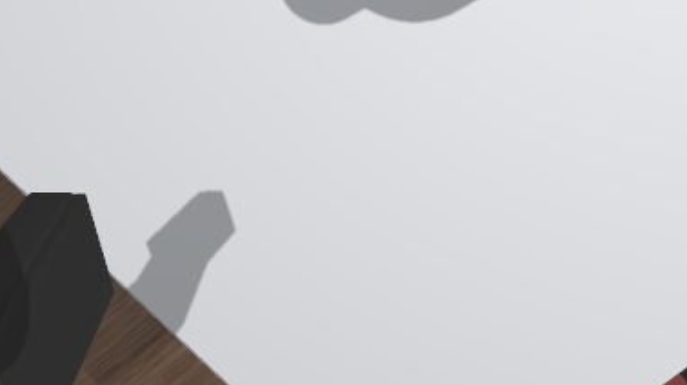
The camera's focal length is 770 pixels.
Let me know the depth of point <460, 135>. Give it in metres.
0.316 metres from the camera.
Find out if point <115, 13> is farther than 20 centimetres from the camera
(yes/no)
Yes.
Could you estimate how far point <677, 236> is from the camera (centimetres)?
33.7 centimetres or so.
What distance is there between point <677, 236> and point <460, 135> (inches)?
It's about 4.4 inches.
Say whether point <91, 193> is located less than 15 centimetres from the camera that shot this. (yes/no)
No.
